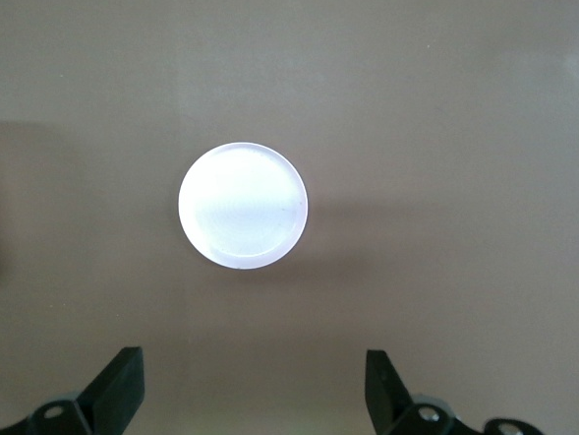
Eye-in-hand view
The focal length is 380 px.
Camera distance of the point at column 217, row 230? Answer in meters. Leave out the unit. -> 0.567
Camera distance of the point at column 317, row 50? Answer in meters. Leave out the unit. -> 0.524
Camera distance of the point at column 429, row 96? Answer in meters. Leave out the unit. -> 0.542
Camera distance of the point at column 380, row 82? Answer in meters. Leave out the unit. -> 0.536
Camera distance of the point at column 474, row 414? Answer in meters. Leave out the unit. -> 0.653
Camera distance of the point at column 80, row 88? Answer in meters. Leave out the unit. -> 0.522
